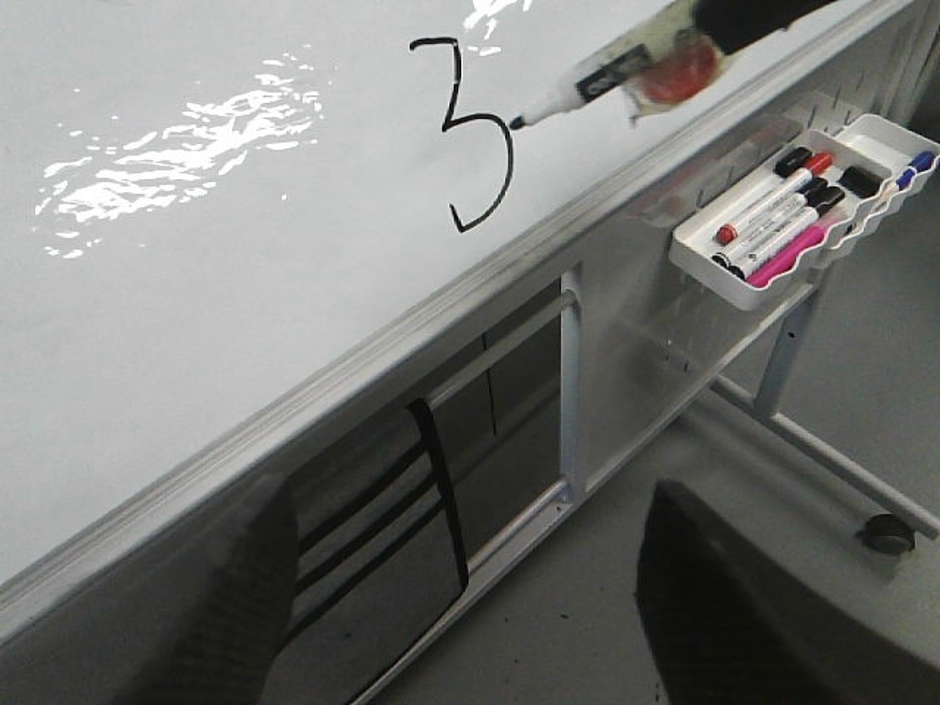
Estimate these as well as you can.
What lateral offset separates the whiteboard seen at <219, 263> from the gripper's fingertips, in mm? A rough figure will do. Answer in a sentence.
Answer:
The arm's lateral step to align the jaws with the whiteboard seen at <219, 263> is 101 millimeters to the left.
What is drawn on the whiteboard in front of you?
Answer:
A black number 3
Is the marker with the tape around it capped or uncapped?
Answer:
It is uncapped, with its dark tip exposed.
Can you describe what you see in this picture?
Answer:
A marker is held close to a whiteboard with a black figure drawn on it, and white trays holding pens hang beside the board's frame above a grey floor.
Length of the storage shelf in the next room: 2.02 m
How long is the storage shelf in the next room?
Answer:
2.02 m
